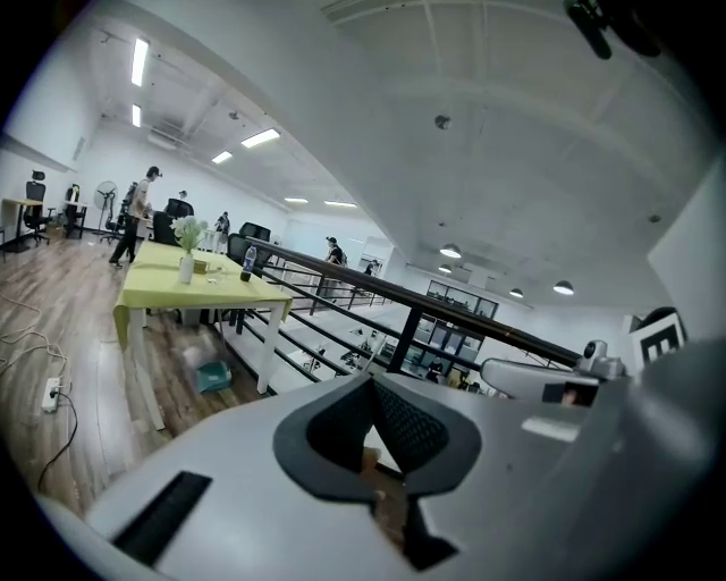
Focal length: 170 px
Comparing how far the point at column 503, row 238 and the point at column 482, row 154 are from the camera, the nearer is the point at column 482, row 154.
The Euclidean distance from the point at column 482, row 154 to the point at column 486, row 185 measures 0.73 metres.
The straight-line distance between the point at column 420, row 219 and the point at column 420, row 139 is 2.41 metres.
